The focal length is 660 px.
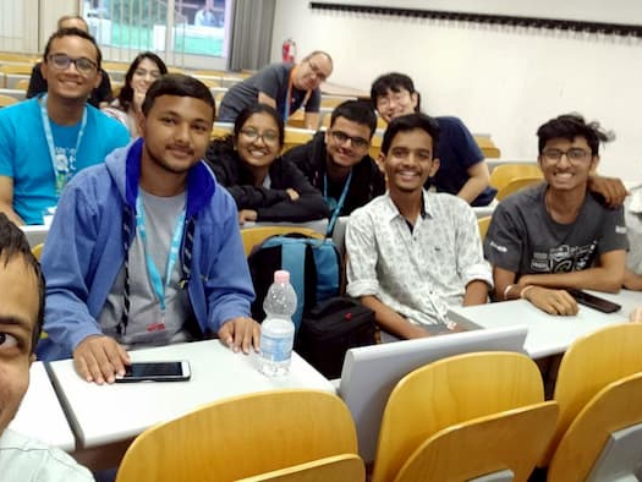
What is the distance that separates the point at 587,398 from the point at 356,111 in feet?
5.51

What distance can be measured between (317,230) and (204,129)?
38.2 inches

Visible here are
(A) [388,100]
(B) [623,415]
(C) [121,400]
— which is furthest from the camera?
(A) [388,100]

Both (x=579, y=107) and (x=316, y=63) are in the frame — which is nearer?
(x=316, y=63)

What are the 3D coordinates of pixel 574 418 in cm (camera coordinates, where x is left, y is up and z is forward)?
(-67, -47, 174)

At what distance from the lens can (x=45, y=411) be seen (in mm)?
1312

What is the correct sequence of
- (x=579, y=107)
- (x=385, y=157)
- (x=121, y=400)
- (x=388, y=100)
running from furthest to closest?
(x=579, y=107) → (x=388, y=100) → (x=385, y=157) → (x=121, y=400)

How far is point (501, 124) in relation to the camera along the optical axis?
21.4 feet

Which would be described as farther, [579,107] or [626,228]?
[579,107]

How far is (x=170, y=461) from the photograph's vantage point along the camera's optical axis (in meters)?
1.14

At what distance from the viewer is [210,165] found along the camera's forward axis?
9.23ft

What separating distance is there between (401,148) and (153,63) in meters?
2.07

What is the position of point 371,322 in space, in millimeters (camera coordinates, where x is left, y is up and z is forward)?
(-156, -254, 2049)

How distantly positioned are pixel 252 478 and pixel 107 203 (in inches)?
37.1

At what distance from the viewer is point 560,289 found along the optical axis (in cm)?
247

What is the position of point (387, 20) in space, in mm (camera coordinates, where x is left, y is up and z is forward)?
(-818, 2733, 8135)

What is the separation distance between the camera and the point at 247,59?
1041 centimetres

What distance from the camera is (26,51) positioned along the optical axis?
9.00m

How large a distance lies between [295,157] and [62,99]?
1.09m

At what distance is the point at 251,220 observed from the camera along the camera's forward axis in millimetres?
2595

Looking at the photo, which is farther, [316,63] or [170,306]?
[316,63]

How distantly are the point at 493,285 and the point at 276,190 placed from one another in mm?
974

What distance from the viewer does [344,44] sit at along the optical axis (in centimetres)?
912
